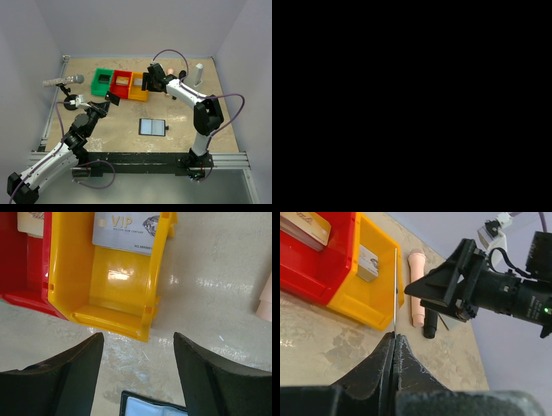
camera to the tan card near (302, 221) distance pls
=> approx. 36.5 cm
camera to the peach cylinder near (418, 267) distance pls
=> approx. 63.7 cm
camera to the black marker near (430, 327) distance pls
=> approx. 58.9 cm
